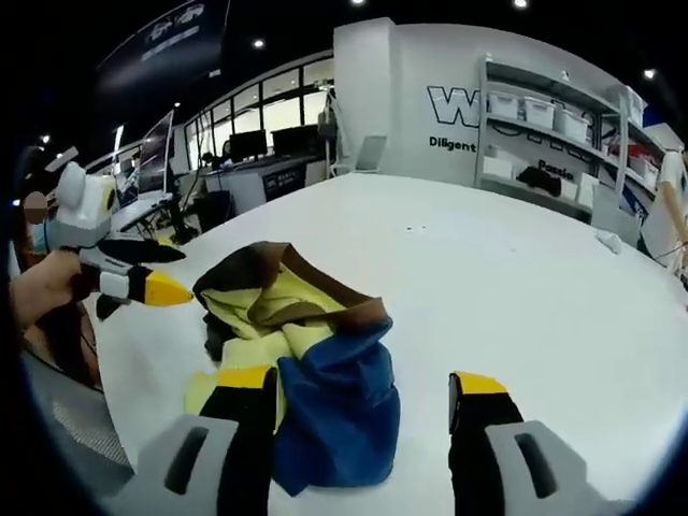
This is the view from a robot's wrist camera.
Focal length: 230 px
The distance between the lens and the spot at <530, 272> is 12.4in.
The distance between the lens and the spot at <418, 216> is 20.7in.
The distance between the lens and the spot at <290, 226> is 19.4in.
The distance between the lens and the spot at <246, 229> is 19.5in.
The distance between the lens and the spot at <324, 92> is 105.8in.
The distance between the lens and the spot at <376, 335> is 6.4in.
